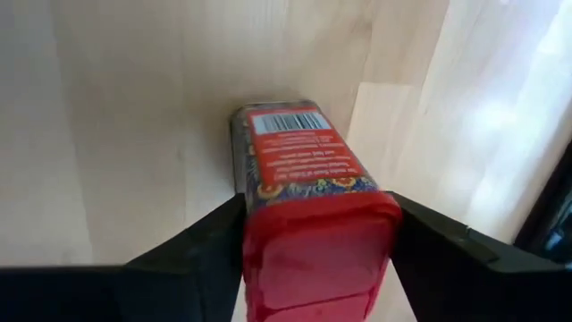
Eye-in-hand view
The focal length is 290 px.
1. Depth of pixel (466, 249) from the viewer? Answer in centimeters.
about 6.8 centimeters
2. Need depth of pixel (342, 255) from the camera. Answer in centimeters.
about 8.6 centimeters
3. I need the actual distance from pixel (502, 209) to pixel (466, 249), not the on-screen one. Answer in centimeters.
about 27.9 centimeters
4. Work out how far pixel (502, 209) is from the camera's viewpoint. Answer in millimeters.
about 286 millimeters
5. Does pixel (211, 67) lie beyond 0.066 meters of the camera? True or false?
true
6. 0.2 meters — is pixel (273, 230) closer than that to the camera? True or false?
true
